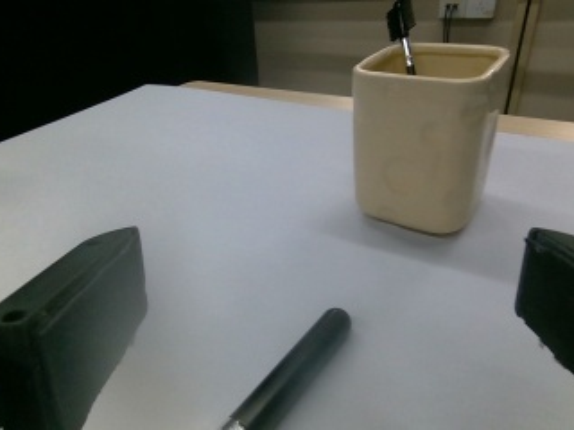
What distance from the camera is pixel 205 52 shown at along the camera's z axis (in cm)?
127.1

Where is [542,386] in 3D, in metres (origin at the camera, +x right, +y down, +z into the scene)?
(0.116, 0.078, 0.173)

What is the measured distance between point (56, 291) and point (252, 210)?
256mm

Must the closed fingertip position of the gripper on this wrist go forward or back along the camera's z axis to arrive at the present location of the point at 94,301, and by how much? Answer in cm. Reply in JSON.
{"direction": "back", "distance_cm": 4.3}

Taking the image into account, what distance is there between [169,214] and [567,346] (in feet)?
0.983

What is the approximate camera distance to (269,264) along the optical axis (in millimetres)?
264

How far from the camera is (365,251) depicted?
26.3 centimetres

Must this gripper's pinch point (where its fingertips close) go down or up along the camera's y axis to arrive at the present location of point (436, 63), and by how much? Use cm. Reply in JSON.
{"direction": "up", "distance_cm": 11.4}

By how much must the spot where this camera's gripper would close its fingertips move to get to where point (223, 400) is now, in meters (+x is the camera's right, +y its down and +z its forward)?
(-0.042, 0.083, 0.075)

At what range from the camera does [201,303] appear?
0.242 m

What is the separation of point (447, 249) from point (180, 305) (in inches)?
6.90

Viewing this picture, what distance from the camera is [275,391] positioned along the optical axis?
17.3 cm

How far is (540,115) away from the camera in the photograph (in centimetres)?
132.8

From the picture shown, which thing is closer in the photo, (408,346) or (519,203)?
(408,346)

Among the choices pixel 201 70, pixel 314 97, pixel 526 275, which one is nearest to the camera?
pixel 526 275

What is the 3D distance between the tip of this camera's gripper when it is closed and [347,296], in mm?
130

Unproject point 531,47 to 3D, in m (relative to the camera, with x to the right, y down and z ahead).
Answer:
(0.794, -0.544, 1.235)

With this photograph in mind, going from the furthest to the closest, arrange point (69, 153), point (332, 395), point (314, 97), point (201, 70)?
point (201, 70)
point (314, 97)
point (69, 153)
point (332, 395)

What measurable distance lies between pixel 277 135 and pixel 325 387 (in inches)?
12.10

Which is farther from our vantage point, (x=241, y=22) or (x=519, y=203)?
(x=241, y=22)

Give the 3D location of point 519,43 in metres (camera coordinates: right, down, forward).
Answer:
(0.758, -0.559, 1.245)

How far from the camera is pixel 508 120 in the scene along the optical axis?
45.3 centimetres

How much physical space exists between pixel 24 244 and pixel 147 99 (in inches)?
13.97

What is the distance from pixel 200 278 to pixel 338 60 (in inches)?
59.93

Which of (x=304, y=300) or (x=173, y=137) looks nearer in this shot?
(x=304, y=300)

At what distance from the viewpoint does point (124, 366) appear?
0.210 meters

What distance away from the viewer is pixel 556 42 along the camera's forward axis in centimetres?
119.4
